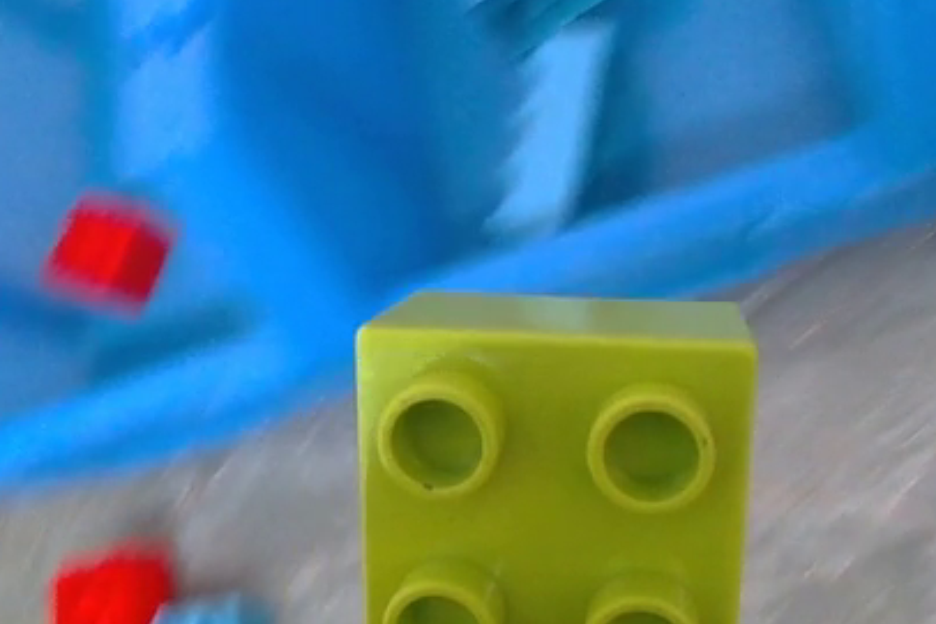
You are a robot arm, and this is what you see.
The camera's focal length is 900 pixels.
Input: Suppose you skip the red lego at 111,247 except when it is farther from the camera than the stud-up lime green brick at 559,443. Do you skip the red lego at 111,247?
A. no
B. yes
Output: A
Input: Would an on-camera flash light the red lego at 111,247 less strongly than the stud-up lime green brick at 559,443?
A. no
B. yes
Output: B
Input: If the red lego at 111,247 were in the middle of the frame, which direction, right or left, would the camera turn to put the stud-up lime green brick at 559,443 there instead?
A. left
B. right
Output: B
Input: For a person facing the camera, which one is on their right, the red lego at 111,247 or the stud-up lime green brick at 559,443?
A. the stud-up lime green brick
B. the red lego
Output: B
